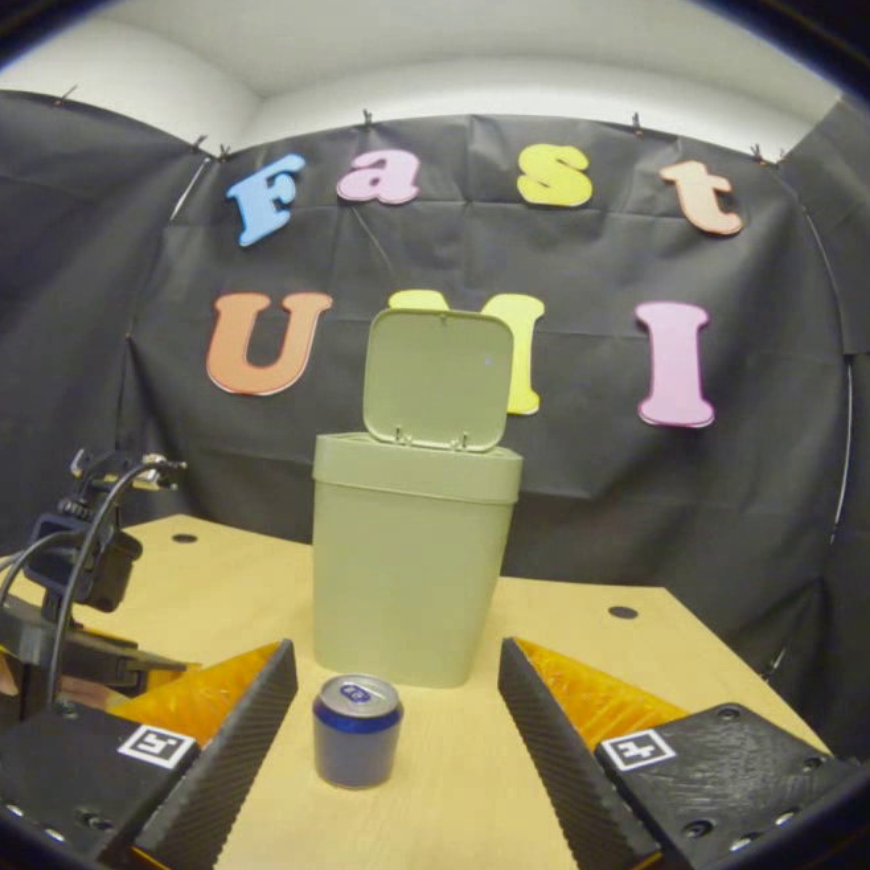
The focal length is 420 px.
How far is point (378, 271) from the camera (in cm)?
91.0
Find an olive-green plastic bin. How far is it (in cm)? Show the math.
Location: (415, 477)
Edge pixels: (314, 481), (511, 509)
Span in the image = √((511 - 314)² + (509 - 481)²) = 199 px
Actual span ≈ 18.8 cm
Distance = focal length · actual span / span in the image = 420 · 18.8 / 199 = 39.7 cm
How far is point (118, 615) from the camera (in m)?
0.44
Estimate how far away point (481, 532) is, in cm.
38.1
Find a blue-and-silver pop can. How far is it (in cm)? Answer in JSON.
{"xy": [356, 705], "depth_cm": 24.4}
